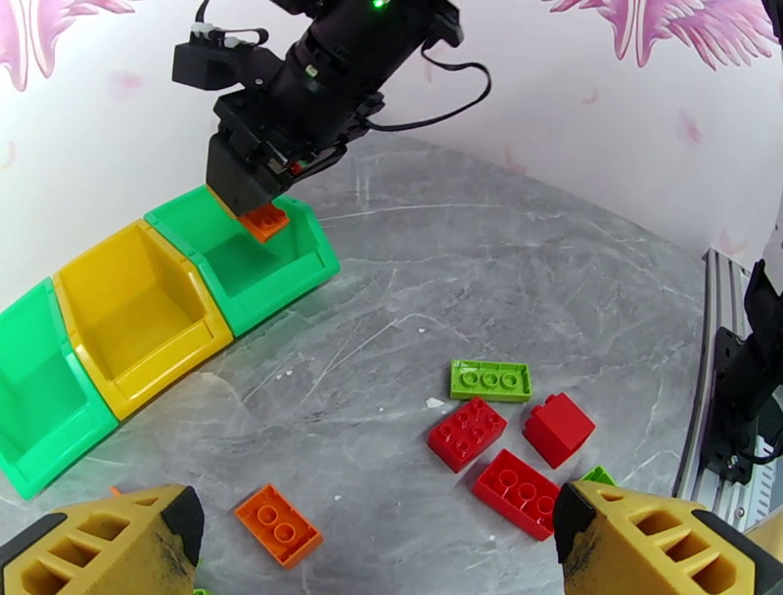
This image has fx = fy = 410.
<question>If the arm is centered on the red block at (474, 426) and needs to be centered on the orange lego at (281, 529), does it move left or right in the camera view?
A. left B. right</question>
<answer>A</answer>
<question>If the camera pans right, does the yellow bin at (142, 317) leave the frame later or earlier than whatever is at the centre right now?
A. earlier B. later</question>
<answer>A</answer>
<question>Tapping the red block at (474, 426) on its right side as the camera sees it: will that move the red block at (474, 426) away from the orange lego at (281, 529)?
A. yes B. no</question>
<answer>B</answer>
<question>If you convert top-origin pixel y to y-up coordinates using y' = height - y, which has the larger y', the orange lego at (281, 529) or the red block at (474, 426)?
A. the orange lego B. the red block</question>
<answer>B</answer>
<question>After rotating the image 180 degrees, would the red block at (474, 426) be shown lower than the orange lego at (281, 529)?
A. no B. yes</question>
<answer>B</answer>
